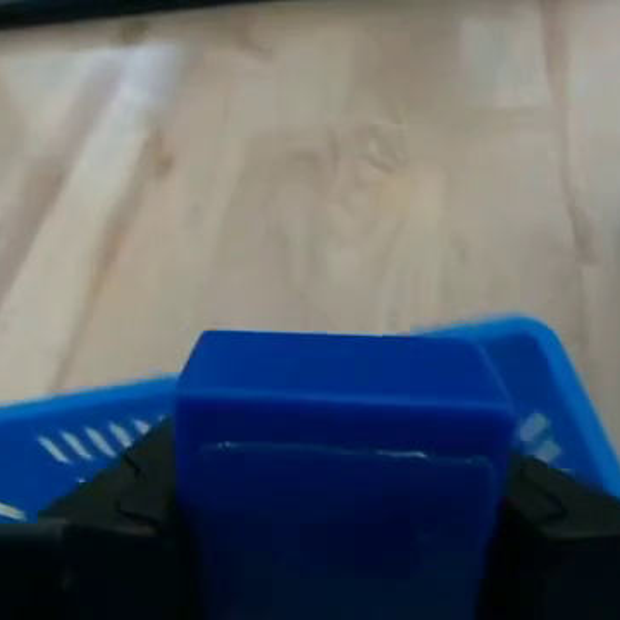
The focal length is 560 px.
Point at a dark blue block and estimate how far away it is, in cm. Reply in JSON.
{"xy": [345, 429], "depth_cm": 6.0}
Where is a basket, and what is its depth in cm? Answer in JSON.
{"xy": [28, 448], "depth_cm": 14.8}
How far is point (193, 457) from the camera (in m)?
0.062
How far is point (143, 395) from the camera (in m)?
0.140
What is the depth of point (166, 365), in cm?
21.2
